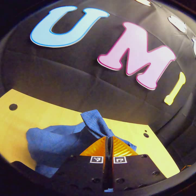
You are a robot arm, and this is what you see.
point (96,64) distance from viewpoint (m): 0.354
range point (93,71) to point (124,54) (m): 0.159
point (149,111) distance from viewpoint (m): 0.542
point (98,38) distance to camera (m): 0.288
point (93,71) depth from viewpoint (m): 0.376
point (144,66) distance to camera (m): 0.344
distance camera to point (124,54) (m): 0.321
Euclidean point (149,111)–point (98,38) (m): 0.602
